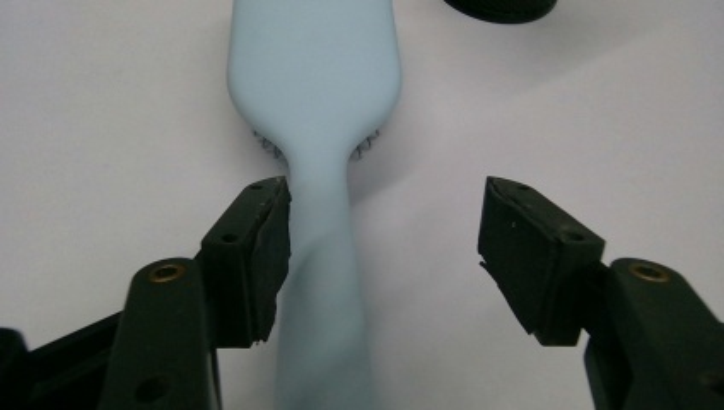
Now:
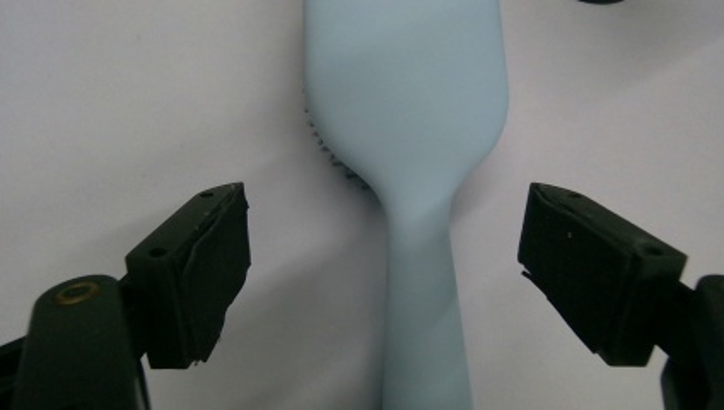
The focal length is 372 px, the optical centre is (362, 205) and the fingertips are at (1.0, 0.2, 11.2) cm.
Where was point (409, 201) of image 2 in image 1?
[308, 157]
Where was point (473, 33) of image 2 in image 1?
[366, 28]
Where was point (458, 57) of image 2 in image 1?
[353, 44]
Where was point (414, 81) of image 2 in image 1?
[313, 62]
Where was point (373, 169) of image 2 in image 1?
[278, 132]
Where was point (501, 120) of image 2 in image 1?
[394, 92]
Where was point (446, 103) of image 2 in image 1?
[341, 78]
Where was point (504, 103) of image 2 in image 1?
[397, 79]
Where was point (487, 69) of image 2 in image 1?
[379, 53]
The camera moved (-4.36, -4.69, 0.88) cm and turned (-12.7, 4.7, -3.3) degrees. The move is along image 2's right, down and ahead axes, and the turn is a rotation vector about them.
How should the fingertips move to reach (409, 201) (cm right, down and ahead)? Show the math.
In image 1: (308, 157)
Lens distortion: small
With the camera's turn undone = (308, 157) rotated by (12.7, -4.7, 3.3) degrees = (278, 63)
Disparity in y = 63 - 201 = -138 px
Pixels from centre = 63 - 205 = -142 px
Depth = (focal length * move down - pixels from centre * move ahead) / disparity = (372 * (-4.69) - (-142) * 0.88) / (-138) = (-1744.68 - (-124.96)) / (-138) = -1619.72 / (-138) = 11.7 cm
Right of the camera = (x - centre x) * depth / focal length = (409 - 362) * 11.7 / 372 = 1.5 cm
Down from the camera = (y - centre y) * depth / focal length = (201 - 205) * 11.7 / 372 = -0.1 cm
Offset = (right, down, depth) - fingertips = (1.5, -0.1, 11.7) - (1.0, 0.2, 11.2) = (0.5, -0.3, 0.5) cm
Between the fingers? maybe
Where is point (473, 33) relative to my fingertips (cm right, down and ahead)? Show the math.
In image 1: (366, 28)
Lens distortion: small
With the camera's turn undone = (366, 28) rotated by (12.7, -4.7, 3.3) degrees = (348, -88)
Disparity in x = 348 - 473 = -125 px
Pixels from centre = 348 - 362 = -14 px
Depth = (focal length * move right - pixels from centre * move ahead) / disparity = (372 * (-4.36) - (-14) * 0.88) / (-125) = (-1621.92 - (-12.32)) / (-125) = -1609.6 / (-125) = 12.9 cm
Right of the camera = (x - centre x) * depth / focal length = (473 - 362) * 12.9 / 372 = 3.8 cm
Down from the camera = (y - centre y) * depth / focal length = (33 - 205) * 12.9 / 372 = -6.0 cm
Offset = (right, down, depth) - fingertips = (3.8, -6.0, 12.9) - (1.0, 0.2, 11.2) = (2.8, -6.2, 1.7) cm
Between the fingers? no
